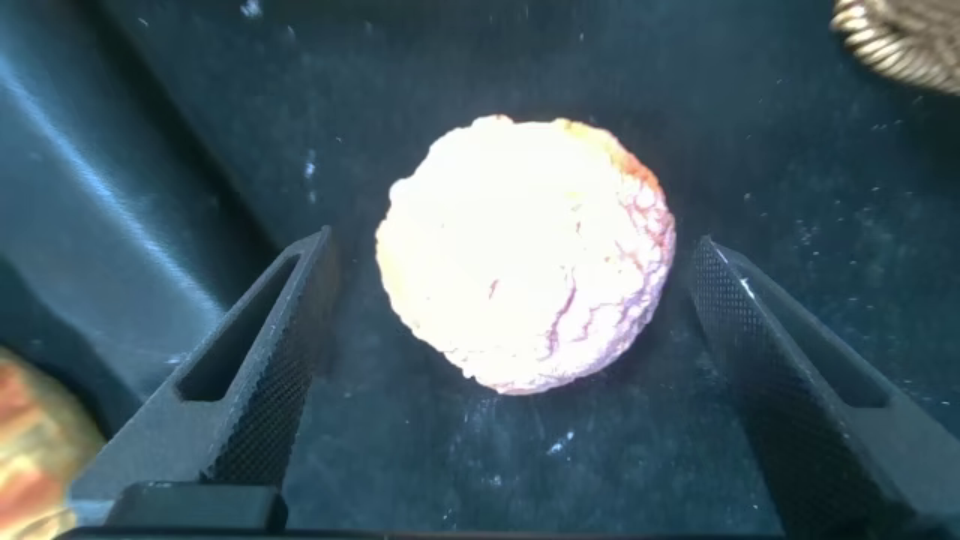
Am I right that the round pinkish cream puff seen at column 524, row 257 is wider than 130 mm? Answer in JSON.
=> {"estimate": false}
